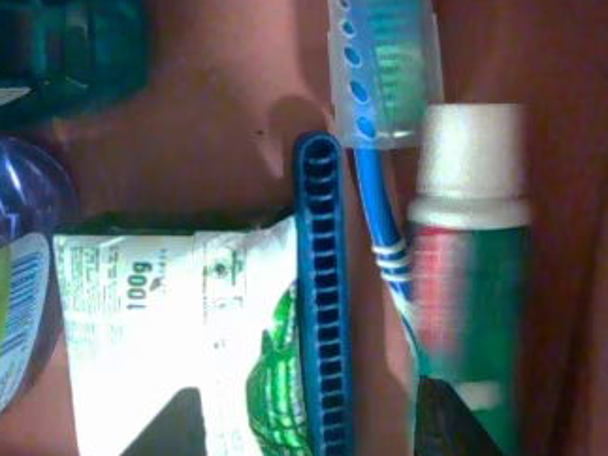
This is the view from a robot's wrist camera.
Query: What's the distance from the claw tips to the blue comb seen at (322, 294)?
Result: approx 5.2 cm
